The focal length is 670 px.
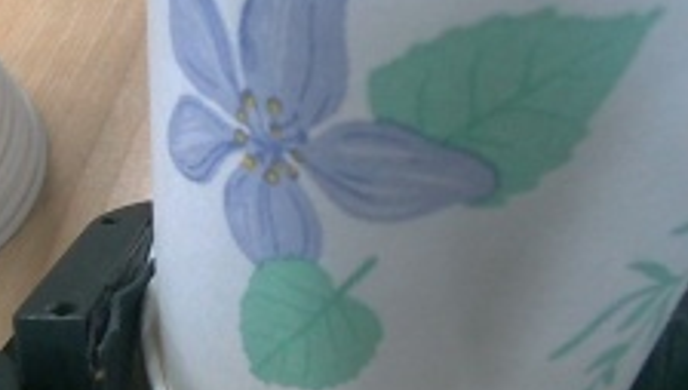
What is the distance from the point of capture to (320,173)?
0.142ft

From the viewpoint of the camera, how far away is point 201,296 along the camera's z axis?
0.05 meters

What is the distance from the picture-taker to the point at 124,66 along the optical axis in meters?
0.20

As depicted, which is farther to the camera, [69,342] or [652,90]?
[69,342]

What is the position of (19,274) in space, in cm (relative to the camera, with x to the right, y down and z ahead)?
(-8.5, 2.1, 16.9)

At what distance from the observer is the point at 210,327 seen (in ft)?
0.17

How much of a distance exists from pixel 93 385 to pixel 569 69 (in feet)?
0.17

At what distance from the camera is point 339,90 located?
1.59 inches

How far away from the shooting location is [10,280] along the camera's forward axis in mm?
168

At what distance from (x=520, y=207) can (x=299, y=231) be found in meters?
0.01

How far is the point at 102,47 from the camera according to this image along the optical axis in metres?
0.20

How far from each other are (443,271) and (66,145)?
16.8cm

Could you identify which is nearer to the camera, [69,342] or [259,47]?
[259,47]

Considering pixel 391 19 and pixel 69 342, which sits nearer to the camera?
pixel 391 19

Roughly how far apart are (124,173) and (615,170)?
6.31 inches

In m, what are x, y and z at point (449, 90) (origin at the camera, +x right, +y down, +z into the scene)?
(0.006, -0.006, 0.039)

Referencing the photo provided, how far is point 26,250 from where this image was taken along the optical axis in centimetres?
17.2

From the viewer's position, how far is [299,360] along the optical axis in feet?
0.17

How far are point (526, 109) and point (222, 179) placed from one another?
21 mm

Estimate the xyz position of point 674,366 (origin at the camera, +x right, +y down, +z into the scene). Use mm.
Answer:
(32, 17, 65)
